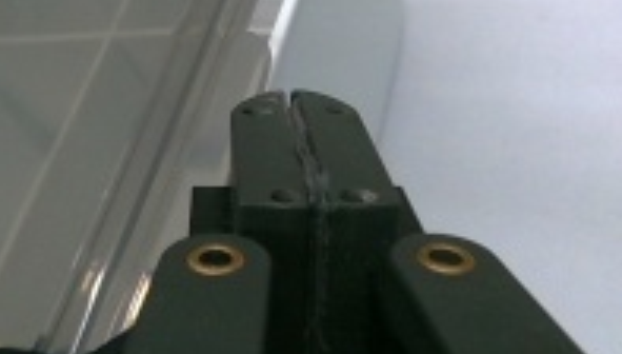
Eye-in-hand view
Operator: Tell me the distance between the camera and the spot at [462, 93]. Use mm.
Robot: approx. 195 millimetres
Operator: How far back from the lens is the spot at [588, 320], in mm?
Robot: approx. 157 millimetres
Operator: Depth of the spot at [484, 169] from the viewer, in mm?
Robot: approx. 181 millimetres
Operator: The spot at [364, 282] — depth, in mm?
Robot: approx. 80 millimetres
